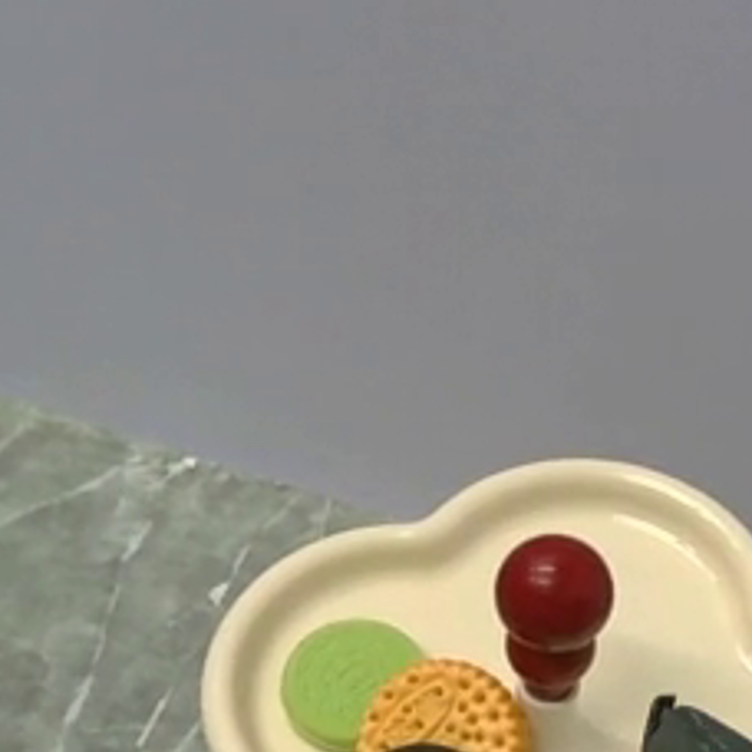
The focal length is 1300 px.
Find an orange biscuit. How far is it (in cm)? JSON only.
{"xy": [450, 704], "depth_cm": 35.7}
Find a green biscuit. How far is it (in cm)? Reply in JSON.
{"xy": [334, 677], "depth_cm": 38.9}
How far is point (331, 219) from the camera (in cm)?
64.0
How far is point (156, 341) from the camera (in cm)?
73.6
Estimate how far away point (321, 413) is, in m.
0.731
